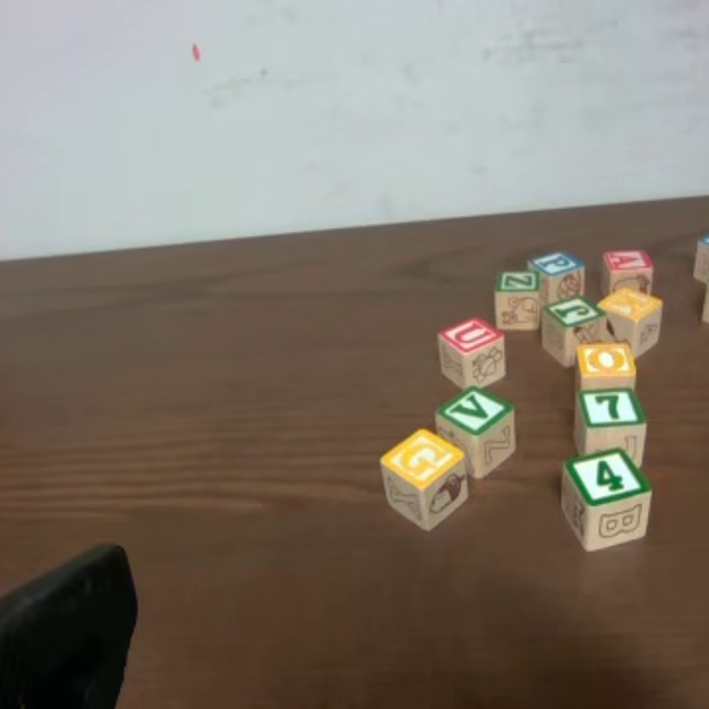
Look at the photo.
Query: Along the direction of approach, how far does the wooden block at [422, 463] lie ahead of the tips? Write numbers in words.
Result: eighteen centimetres
